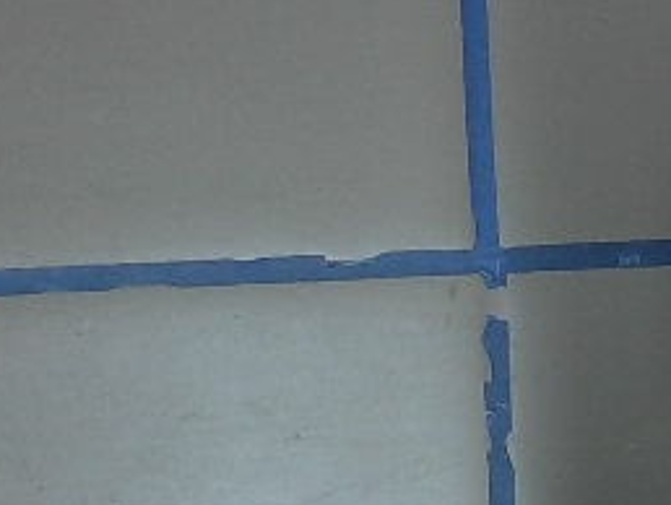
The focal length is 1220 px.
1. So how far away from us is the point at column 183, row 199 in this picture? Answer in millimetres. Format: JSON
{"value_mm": 468}
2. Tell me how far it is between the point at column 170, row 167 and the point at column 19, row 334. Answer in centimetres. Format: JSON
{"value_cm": 8.5}
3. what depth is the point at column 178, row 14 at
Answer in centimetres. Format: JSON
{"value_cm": 46.5}
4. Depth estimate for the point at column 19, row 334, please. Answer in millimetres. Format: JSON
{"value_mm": 480}
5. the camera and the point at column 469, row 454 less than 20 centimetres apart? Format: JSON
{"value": false}
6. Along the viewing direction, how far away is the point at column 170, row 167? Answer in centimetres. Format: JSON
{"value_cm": 46.8}
